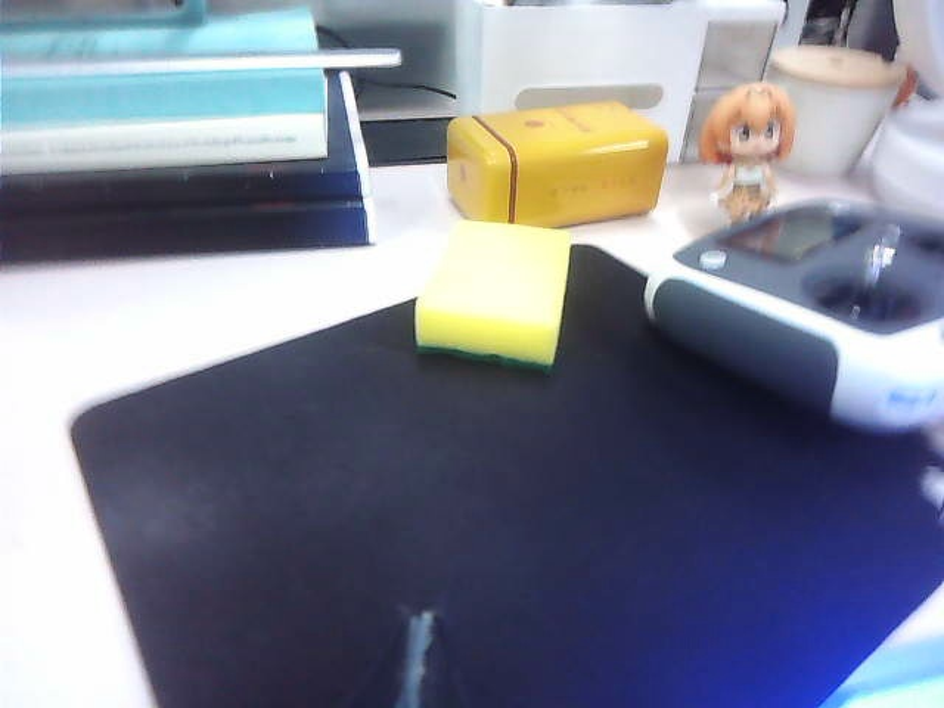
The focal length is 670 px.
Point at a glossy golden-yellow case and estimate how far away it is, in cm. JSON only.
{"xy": [581, 162], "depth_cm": 44.3}
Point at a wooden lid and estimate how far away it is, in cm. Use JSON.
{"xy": [823, 65], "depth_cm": 53.0}
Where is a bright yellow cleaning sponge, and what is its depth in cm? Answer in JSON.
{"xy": [490, 303], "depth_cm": 33.0}
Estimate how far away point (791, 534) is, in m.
0.262
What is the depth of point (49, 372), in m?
0.330
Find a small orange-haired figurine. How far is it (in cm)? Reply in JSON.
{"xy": [748, 124], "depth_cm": 41.4}
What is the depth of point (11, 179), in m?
0.395
